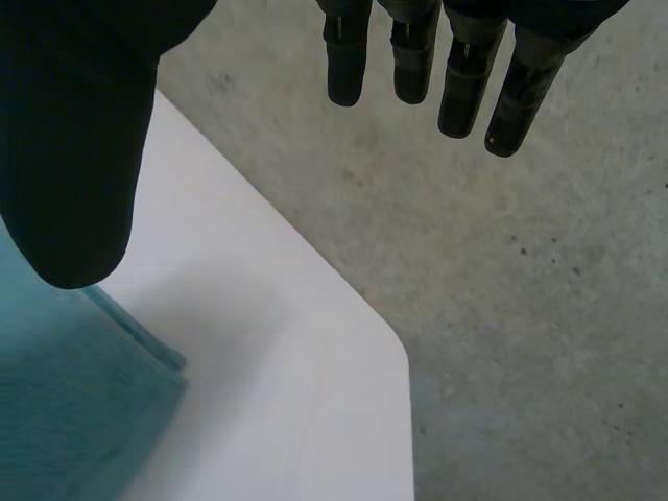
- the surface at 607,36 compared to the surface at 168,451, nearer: the surface at 168,451
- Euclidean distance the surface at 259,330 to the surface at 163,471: 15.9cm
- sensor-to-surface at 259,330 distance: 36.3cm
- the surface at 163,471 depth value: 21.3cm
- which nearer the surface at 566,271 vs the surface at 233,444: the surface at 233,444
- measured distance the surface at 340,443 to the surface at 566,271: 39.4cm
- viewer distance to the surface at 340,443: 32.9cm
